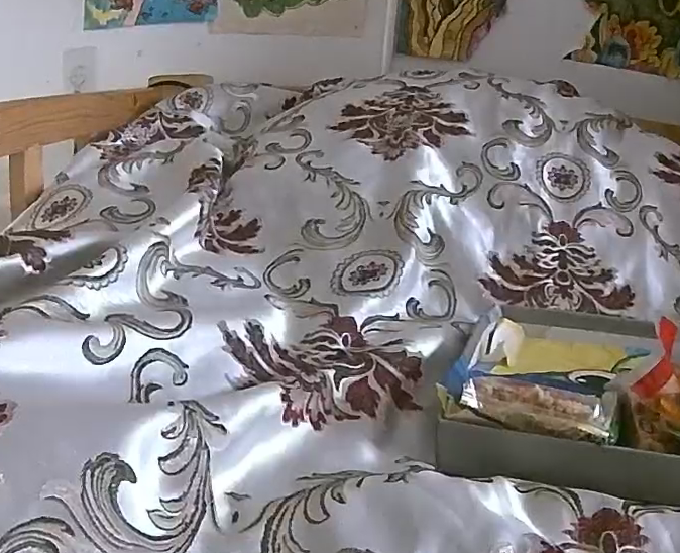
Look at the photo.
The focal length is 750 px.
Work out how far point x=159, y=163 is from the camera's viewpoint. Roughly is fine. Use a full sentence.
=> The z-distance from the camera to point x=159, y=163 is 0.82 m.
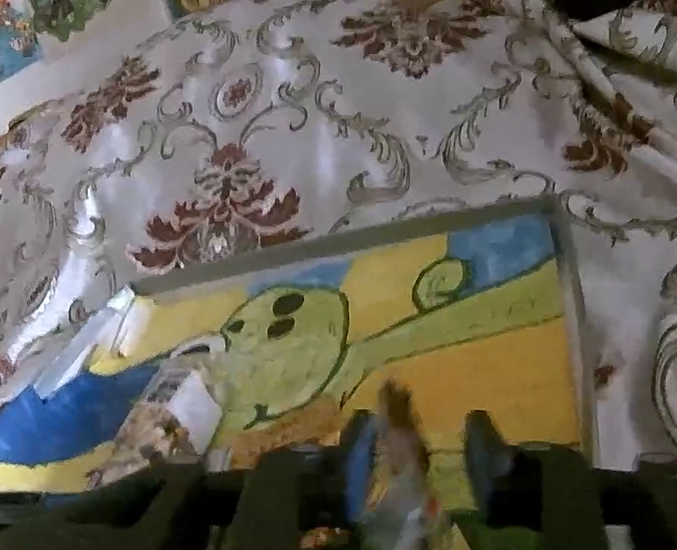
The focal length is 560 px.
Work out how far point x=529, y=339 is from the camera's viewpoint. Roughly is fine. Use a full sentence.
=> The z-distance from the camera to point x=529, y=339 is 0.26 m.
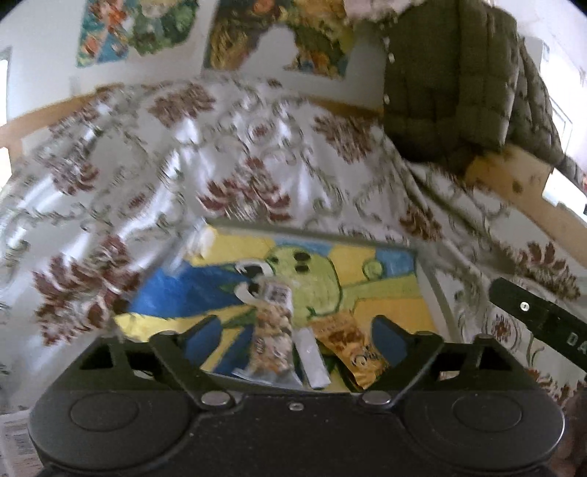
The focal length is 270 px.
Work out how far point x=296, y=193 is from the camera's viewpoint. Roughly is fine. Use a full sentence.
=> The z-distance from the camera to point x=296, y=193 is 0.50 m.
